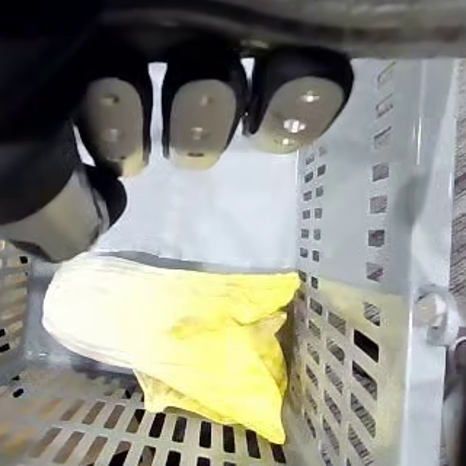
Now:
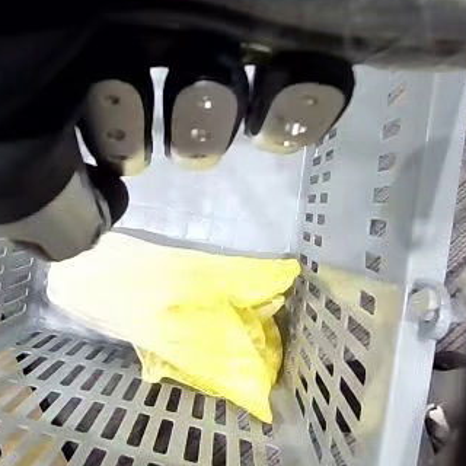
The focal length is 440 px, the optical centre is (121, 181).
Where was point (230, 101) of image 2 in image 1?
on the gripper
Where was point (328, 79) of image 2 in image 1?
on the gripper
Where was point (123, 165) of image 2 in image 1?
on the gripper
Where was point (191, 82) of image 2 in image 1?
on the gripper
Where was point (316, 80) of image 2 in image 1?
on the gripper
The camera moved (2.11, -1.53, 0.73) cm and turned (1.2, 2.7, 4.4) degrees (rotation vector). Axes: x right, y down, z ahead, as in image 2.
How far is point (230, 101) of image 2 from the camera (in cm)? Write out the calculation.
Same point in image 1: it moves with the camera, so can't triangulate
Estimated depth ~ 8.3 cm
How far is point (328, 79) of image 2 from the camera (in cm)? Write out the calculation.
Same point in image 1: it moves with the camera, so can't triangulate
Estimated depth ~ 7.8 cm
